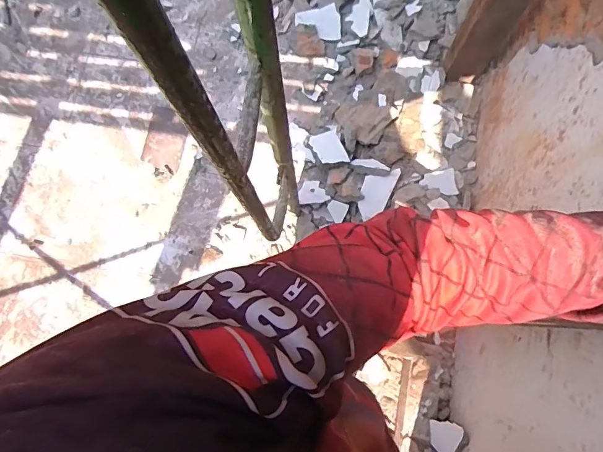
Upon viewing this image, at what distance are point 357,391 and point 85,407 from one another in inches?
13.42

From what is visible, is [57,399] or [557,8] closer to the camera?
[57,399]

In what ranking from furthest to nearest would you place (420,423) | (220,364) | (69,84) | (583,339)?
1. (69,84)
2. (420,423)
3. (583,339)
4. (220,364)

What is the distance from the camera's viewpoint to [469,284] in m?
0.283

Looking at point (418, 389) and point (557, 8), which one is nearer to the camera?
point (557, 8)

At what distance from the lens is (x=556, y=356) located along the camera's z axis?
2.518 ft

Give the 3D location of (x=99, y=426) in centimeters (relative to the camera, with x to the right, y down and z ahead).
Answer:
(-6.8, 6.7, 13.8)

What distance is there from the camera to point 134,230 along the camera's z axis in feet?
4.611

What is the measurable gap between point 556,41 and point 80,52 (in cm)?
153.8

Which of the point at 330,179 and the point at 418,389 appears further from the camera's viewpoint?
the point at 330,179

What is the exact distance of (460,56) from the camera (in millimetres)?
1291

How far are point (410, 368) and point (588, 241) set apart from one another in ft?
3.488

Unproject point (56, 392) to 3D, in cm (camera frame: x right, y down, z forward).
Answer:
(-8.5, 5.7, 14.2)

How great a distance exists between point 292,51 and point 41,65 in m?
0.956

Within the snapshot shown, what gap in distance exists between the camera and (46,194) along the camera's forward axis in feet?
4.612

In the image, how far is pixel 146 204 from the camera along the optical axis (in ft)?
4.663

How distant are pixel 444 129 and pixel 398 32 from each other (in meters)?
0.418

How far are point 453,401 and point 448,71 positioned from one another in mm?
1046

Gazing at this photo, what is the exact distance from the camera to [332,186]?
54.25 inches

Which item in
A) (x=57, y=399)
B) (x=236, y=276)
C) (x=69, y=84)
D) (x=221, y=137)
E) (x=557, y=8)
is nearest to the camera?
(x=57, y=399)

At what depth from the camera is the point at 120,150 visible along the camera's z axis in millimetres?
1446

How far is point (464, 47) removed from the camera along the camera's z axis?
1.240m

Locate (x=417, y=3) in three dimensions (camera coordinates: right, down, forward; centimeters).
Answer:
(42.0, -80.4, 148.2)
